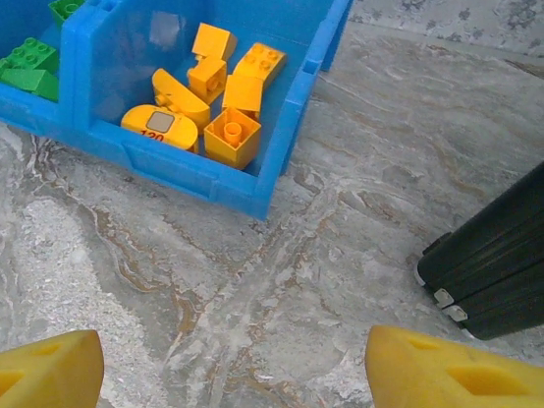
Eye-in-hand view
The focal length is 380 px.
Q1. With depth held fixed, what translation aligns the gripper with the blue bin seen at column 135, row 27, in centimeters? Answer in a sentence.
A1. To aim the arm at the blue bin seen at column 135, row 27, jog it 7.2 centimeters left and 6.9 centimeters up.

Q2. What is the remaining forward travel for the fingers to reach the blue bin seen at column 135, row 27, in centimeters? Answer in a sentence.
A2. The blue bin seen at column 135, row 27 lies ahead of the gripper tips, along the gripper axis, by 24.4 centimeters.

